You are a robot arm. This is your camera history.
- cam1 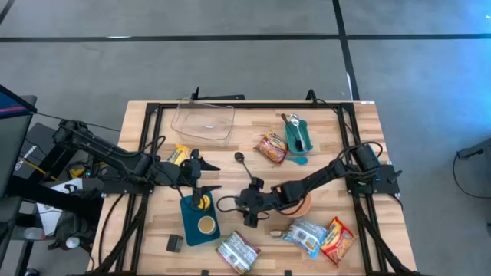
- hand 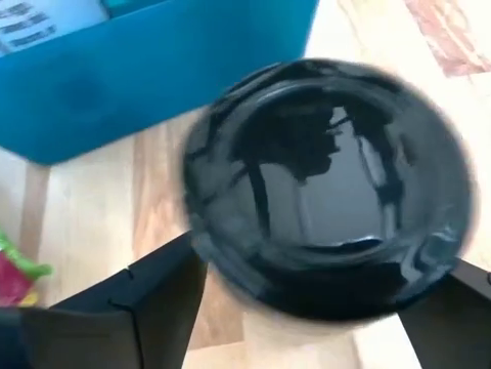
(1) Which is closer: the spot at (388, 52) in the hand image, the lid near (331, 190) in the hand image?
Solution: The lid near (331, 190) in the hand image.
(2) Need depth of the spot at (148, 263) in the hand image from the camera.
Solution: About 0.078 m.
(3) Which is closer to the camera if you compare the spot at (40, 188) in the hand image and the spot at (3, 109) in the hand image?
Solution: The spot at (3, 109) in the hand image.
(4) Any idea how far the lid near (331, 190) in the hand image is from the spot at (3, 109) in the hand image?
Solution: About 0.142 m.
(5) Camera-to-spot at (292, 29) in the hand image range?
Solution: About 0.165 m.
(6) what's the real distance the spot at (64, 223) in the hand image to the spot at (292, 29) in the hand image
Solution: About 0.147 m.
